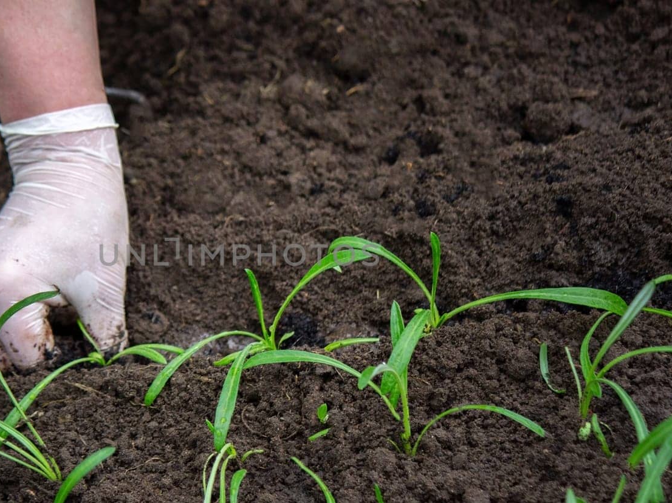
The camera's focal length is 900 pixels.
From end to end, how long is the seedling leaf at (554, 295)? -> Approx. 8.5 cm
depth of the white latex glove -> Approx. 56.1 cm
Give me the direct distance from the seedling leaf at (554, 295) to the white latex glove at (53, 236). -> Approx. 29.7 cm
